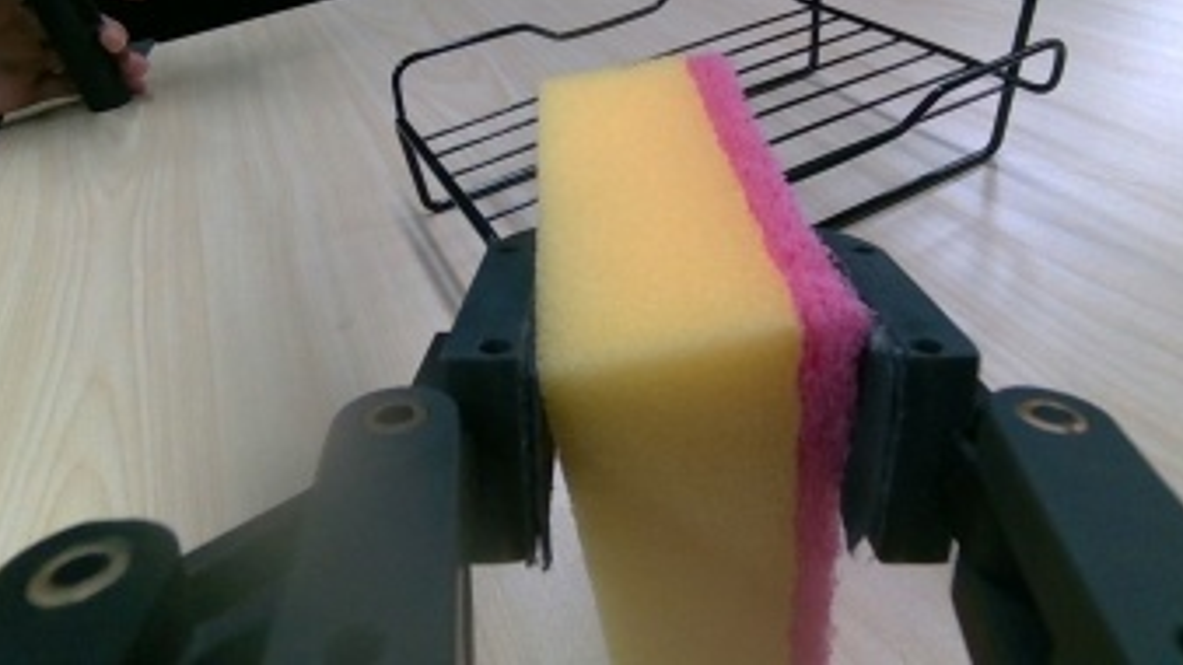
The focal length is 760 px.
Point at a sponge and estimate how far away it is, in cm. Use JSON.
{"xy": [701, 313], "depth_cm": 7.5}
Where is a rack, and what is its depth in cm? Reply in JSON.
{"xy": [855, 85], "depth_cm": 34.8}
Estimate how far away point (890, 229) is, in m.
0.259
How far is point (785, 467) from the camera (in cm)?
7.9
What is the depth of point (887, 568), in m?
0.165
